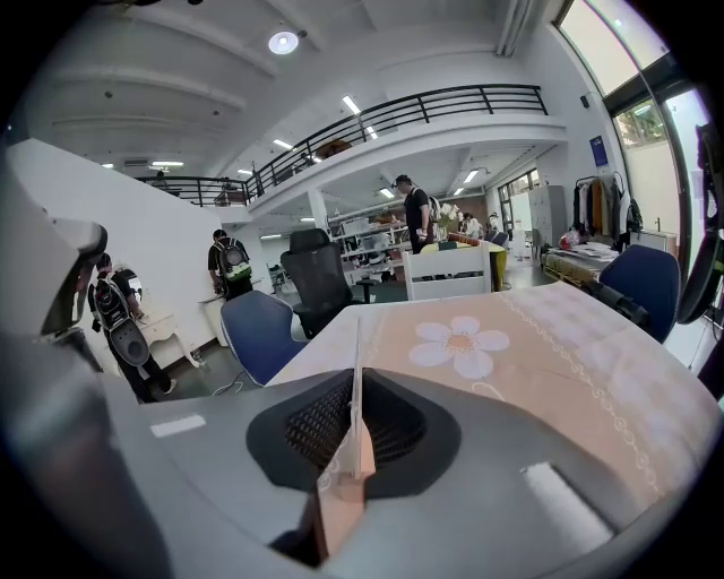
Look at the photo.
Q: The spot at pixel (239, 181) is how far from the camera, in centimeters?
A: 393.2 centimeters.
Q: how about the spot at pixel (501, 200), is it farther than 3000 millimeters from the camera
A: Yes.
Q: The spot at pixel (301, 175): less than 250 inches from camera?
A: Yes.
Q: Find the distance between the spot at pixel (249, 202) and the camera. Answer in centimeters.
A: 434.8 centimeters.
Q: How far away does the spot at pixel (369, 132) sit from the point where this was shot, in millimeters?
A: 2836 millimeters.
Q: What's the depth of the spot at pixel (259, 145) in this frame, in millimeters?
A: 4204 millimeters.
